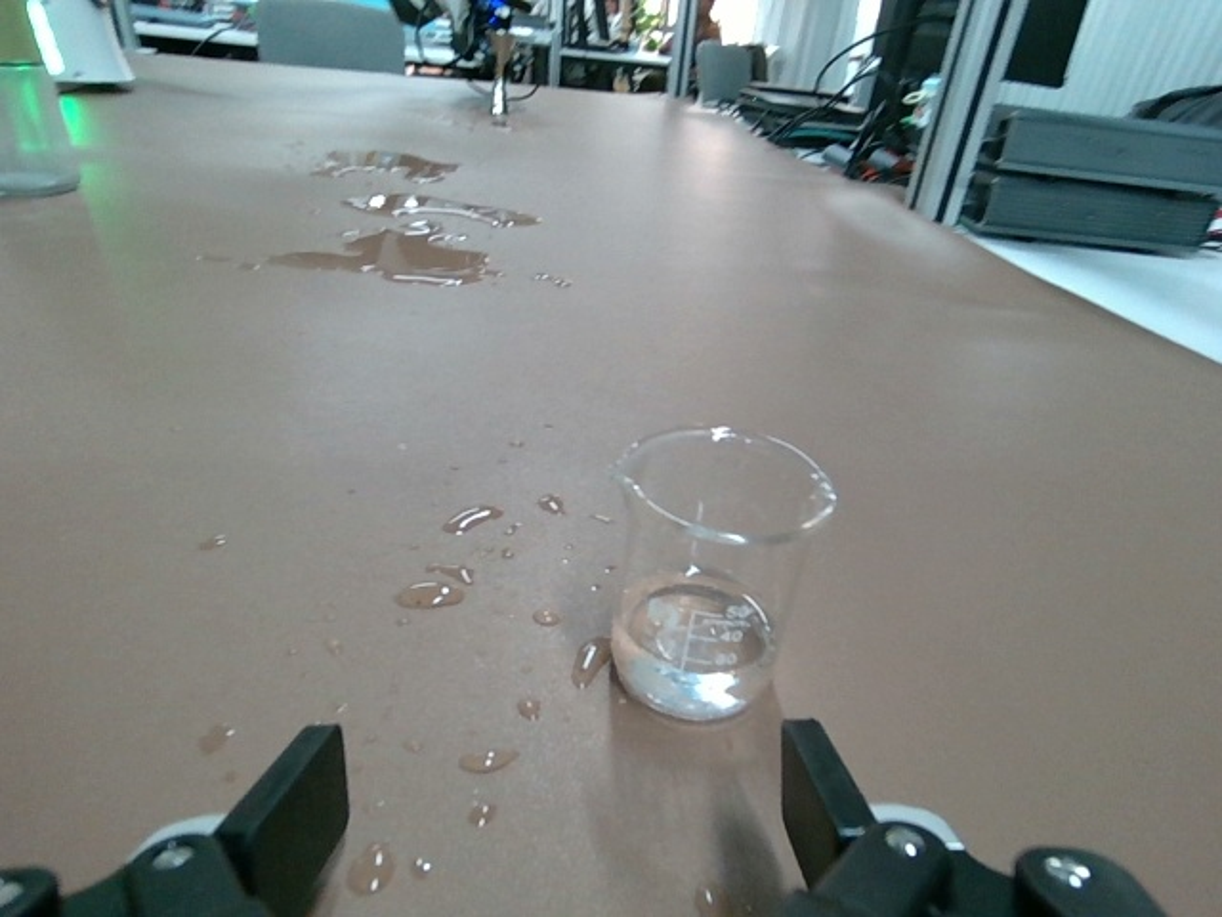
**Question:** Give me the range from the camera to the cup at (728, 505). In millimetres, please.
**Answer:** About 193 millimetres

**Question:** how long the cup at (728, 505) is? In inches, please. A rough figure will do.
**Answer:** About 3 inches

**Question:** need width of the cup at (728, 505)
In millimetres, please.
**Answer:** About 45 millimetres

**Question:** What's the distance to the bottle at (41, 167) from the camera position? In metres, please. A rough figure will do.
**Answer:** About 0.53 metres

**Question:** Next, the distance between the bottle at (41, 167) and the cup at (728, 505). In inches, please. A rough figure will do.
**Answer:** About 24 inches

